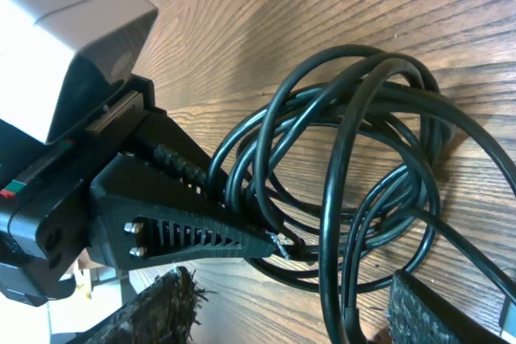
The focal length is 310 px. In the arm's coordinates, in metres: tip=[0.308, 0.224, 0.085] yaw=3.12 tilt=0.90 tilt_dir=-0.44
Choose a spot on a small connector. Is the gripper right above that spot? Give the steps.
Small connector: at (514, 323)
Going straight down, the gripper lands at: (431, 230)
Error right in the picture: about 0.037 m
Error up in the picture: about -0.030 m
Picture right, in the arm's axes = (cos(yaw), sin(yaw)) = (cos(3.12), sin(3.12)) = (-1.000, 0.022)
Picture up, in the arm's axes = (-sin(yaw), cos(yaw)) = (-0.022, -1.000)
Move = error right * picture right + error up * picture up = 0.037 * (-1.000, 0.022) + (-0.030) * (-0.022, -1.000) = (-0.036, 0.031) m
New position = tip + move = (0.308, 0.224) + (-0.036, 0.031) = (0.272, 0.255) m
Length of the move = sqrt((-0.036)^2 + 0.031^2) = 0.048 m
Lined up (within 0.02 m)? 0.048 >= 0.02, so no
